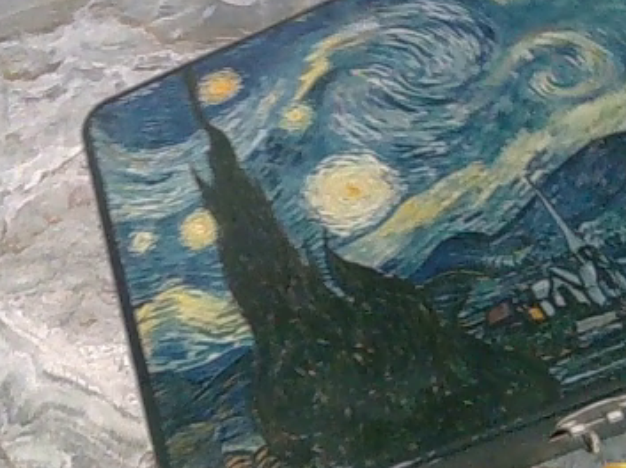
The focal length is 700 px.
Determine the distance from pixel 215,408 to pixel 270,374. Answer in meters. About 0.02 metres apart.
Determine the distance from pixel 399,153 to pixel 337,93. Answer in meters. About 0.04 metres apart.
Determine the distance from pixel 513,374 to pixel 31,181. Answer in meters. About 0.29 metres apart.
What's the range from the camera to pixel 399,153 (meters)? Its depth is about 0.24 metres.
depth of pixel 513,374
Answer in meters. That's 0.20 metres.
